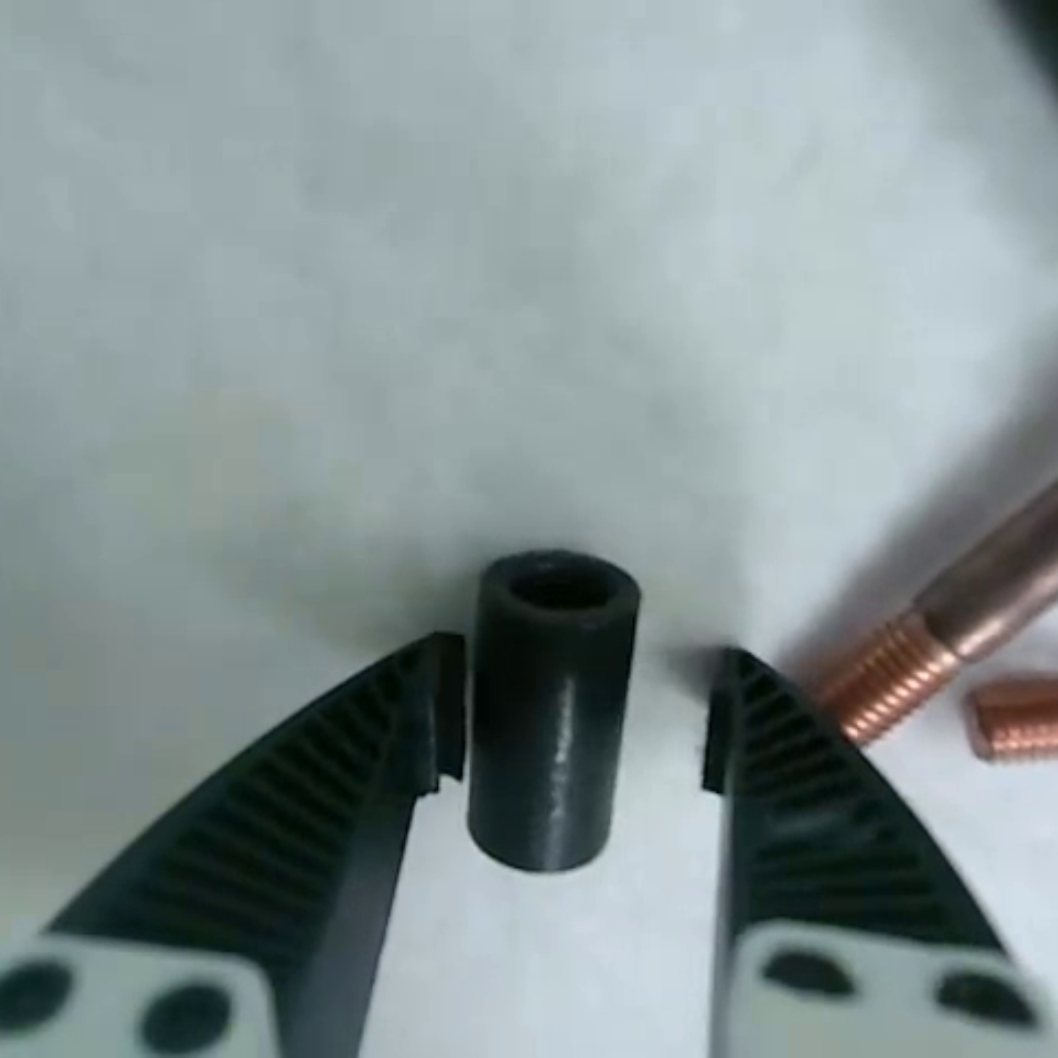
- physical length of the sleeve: 4 cm
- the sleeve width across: 2 cm
